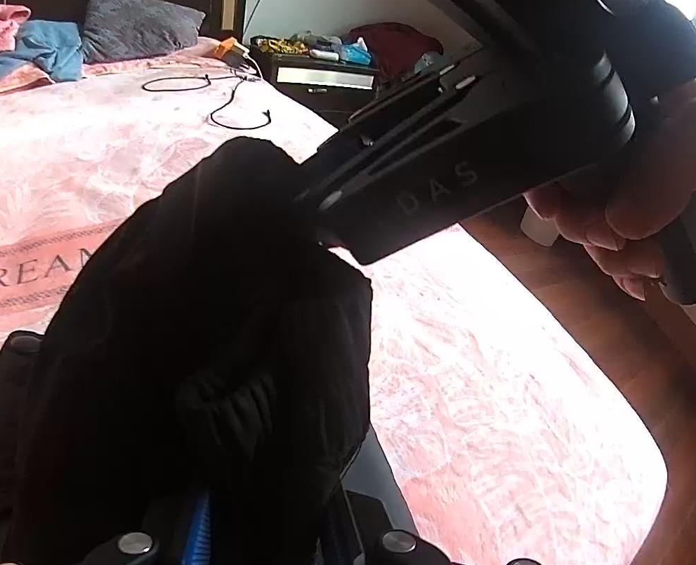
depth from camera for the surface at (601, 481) It's about 37 cm away.
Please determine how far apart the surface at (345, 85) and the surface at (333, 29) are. It comes to 44 cm.
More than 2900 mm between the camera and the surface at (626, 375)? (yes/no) No.
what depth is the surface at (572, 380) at It's roughly 49 cm from the lens.
